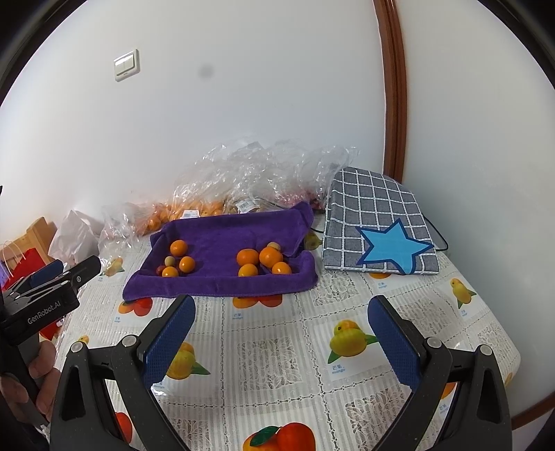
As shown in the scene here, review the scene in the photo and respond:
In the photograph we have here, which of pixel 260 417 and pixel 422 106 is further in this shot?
pixel 422 106

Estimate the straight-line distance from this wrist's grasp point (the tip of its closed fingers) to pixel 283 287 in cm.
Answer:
21.3

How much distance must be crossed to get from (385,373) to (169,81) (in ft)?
2.639

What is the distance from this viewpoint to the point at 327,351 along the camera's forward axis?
0.838ft

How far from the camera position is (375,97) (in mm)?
533

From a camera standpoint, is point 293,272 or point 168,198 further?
point 168,198

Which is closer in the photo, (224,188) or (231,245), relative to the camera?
(231,245)

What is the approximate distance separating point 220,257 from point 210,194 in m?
0.227

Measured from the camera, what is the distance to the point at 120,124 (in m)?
0.459

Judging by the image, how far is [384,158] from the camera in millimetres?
649

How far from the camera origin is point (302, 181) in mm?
498

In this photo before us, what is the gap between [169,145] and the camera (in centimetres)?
53.7

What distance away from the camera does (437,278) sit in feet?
1.078

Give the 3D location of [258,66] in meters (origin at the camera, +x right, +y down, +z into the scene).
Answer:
(-0.066, -0.475, 0.456)

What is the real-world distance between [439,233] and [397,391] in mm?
467

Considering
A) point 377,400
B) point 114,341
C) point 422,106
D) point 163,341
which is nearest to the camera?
point 163,341

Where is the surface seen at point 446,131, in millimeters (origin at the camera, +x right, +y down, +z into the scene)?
(421, -266, 373)

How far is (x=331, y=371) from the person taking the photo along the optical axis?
0.753 ft

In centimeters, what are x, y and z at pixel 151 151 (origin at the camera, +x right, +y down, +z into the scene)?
(-40.4, -26.2, 53.4)

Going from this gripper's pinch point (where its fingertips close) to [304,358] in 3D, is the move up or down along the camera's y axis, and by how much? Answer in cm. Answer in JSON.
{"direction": "down", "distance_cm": 12.7}

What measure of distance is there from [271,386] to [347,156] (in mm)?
526

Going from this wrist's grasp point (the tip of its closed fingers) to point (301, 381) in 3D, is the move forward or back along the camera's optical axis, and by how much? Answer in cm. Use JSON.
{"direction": "forward", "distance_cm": 9.3}

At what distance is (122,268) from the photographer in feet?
1.373

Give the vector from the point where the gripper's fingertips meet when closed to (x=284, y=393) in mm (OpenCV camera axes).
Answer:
(2, 157, 82)

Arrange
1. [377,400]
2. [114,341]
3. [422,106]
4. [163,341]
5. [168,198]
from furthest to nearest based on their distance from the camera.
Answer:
[168,198] > [422,106] > [114,341] > [377,400] > [163,341]

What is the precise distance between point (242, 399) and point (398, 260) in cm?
34.0

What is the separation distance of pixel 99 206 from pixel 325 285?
82.0cm
